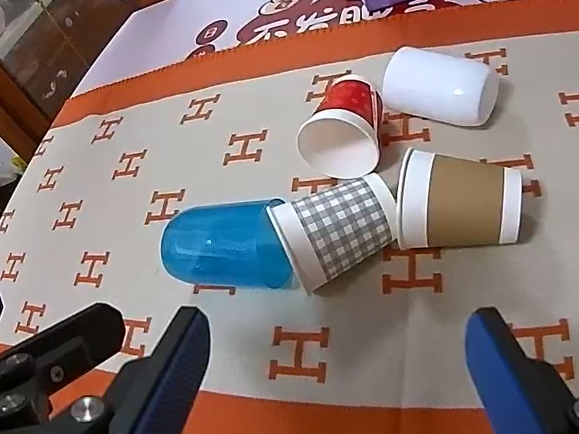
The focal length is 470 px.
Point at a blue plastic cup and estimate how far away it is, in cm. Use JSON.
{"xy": [224, 244], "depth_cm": 35.4}
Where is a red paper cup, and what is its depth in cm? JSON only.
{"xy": [345, 129], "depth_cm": 39.8}
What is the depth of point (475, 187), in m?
0.313
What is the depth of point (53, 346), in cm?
12.4
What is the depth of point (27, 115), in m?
1.267
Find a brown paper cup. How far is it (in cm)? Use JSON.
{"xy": [463, 200], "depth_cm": 31.1}
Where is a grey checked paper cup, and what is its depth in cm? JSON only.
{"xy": [339, 226], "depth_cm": 33.1}
